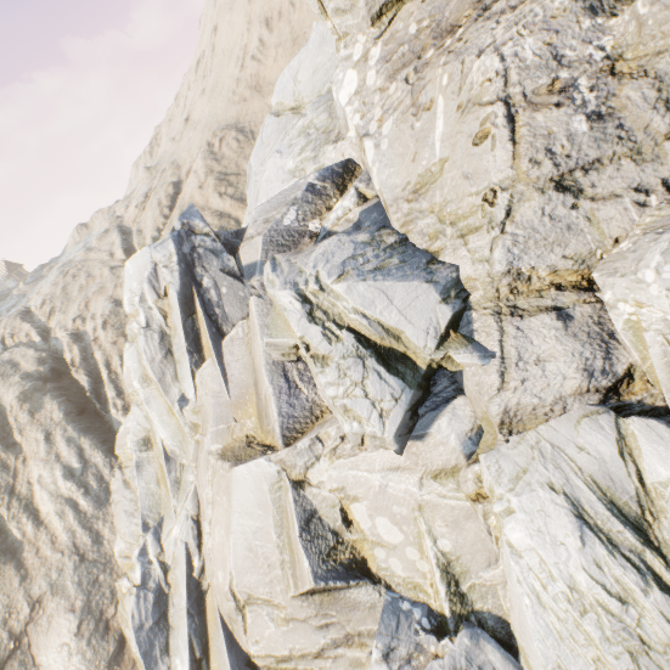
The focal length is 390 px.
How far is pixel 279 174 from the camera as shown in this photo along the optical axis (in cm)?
1825

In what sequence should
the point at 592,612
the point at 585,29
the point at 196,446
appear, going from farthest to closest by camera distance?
the point at 196,446, the point at 585,29, the point at 592,612

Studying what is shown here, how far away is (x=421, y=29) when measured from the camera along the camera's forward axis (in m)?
10.5

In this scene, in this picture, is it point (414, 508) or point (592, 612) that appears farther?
point (414, 508)

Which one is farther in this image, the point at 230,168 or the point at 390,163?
the point at 230,168

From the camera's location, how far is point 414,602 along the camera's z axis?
385 inches

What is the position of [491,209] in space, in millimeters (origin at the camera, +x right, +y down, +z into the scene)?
(3603, -2869, 8732)

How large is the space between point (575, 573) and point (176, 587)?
529 inches

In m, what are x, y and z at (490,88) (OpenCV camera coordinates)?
(3.59, -5.68, 8.77)

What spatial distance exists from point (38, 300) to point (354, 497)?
36395 millimetres

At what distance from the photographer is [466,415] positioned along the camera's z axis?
9384mm

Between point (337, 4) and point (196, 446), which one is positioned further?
point (196, 446)

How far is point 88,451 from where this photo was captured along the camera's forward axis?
20.3 metres

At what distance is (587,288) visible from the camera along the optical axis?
800 centimetres

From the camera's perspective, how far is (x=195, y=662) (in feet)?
43.2

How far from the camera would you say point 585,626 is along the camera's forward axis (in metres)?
6.88

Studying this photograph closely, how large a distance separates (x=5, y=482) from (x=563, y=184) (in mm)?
27927

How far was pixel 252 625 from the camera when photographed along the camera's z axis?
12336mm

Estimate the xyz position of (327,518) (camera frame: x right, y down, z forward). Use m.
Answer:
(-0.19, 5.22, 11.12)

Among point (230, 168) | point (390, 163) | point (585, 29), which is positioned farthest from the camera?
point (230, 168)

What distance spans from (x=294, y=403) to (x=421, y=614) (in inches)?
251

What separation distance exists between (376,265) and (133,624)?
621 inches

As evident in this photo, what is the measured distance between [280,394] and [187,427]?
5.19 m
